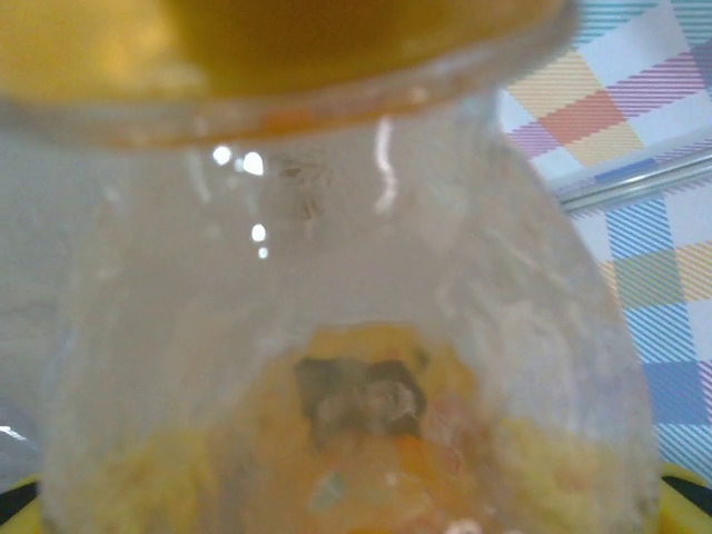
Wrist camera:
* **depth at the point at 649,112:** 581 mm
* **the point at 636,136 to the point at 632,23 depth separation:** 177 mm
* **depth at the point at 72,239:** 253 mm
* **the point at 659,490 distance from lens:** 60 mm
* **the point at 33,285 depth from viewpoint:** 234 mm
